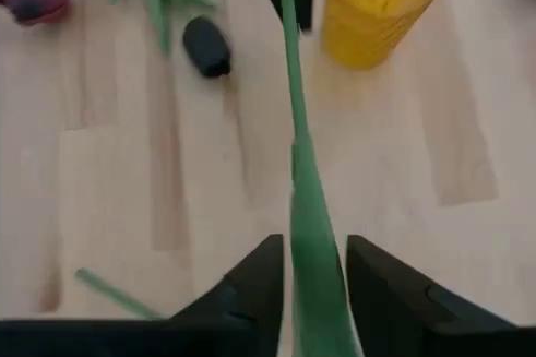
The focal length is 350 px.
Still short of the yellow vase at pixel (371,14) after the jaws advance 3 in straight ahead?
Yes.

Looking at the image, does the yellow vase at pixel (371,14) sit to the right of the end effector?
Yes.

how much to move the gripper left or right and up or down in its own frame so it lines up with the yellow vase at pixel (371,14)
Right: 1.6 in, up: 3.1 in.

